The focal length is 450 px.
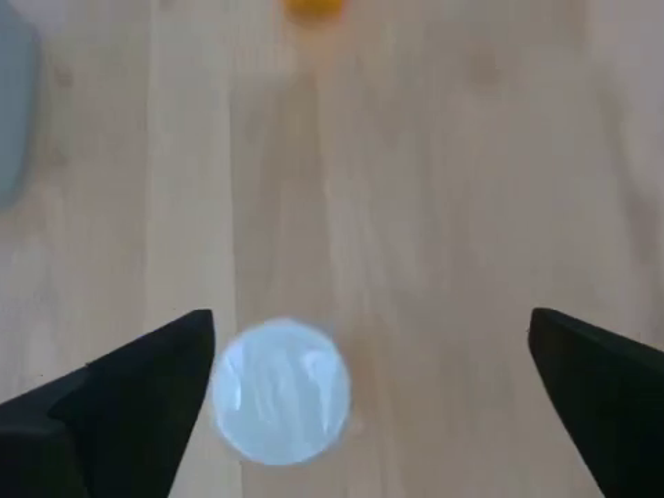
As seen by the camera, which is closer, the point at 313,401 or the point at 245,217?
the point at 313,401

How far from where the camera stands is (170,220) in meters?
0.230

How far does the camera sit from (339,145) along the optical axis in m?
0.228

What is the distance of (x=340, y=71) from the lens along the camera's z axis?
9.34 inches

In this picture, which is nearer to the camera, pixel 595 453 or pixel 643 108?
pixel 595 453

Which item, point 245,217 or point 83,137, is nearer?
point 245,217

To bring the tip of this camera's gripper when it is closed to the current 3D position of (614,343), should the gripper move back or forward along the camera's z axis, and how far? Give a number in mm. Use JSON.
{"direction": "back", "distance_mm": 26}

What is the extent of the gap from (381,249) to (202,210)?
3.66 inches

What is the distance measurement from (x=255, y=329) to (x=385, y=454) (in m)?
0.093

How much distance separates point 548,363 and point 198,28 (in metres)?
0.250

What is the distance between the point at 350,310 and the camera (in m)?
0.209

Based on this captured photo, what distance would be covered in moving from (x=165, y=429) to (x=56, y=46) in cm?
27.1

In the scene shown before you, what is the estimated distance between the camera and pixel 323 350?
0.142 metres

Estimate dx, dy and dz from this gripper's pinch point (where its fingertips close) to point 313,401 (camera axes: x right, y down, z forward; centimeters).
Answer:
(-1.7, 2.7, 3.0)

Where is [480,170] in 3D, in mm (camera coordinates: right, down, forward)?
(72, -38, 216)

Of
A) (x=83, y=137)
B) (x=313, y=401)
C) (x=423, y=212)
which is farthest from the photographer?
(x=83, y=137)

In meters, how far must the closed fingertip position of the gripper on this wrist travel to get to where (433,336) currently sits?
0.101

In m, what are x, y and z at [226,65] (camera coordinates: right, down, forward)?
(-0.058, -0.101, 0.247)

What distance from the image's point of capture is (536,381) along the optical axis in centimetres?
19.3

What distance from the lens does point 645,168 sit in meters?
0.207

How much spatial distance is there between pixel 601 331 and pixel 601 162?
0.497 feet

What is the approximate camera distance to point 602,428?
82mm

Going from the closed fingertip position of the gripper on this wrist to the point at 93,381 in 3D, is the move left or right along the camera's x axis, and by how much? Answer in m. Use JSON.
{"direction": "left", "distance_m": 0.048}

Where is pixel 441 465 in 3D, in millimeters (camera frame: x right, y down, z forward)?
(47, 93, 190)

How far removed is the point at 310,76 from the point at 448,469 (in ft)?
0.662

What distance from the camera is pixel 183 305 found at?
0.721ft

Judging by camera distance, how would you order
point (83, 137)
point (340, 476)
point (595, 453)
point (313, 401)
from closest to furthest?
point (595, 453), point (313, 401), point (340, 476), point (83, 137)
